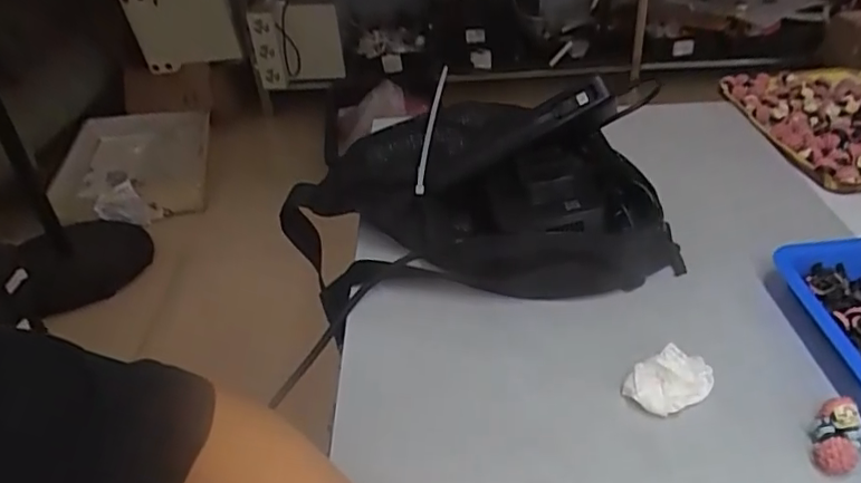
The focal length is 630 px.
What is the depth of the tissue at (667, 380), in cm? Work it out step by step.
Opposite edges: (639, 361), (699, 402)
Real size ~ 4.3 cm
Apparent size = sqrt((699 - 639)**2 + (402 - 361)**2) = 73 px
Distance = focal length * real size / apparent size = 630 * 4.3 / 73 = 37.1 cm
